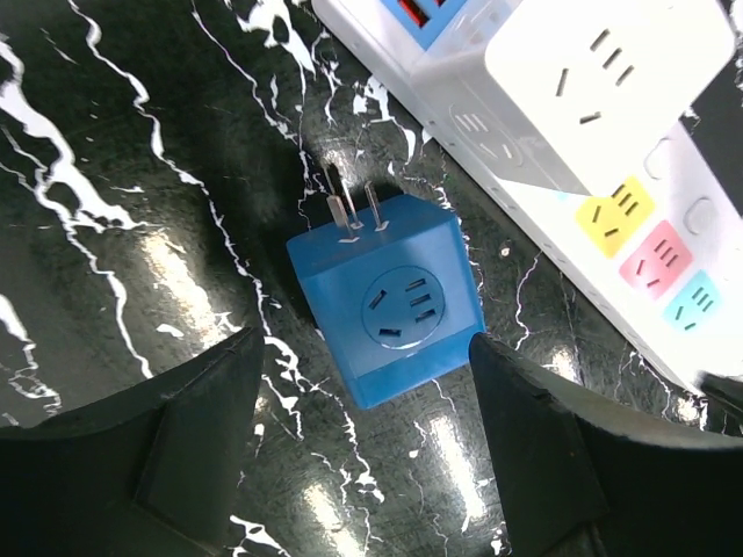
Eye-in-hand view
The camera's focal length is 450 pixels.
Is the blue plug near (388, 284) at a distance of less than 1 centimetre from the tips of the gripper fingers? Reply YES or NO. NO.
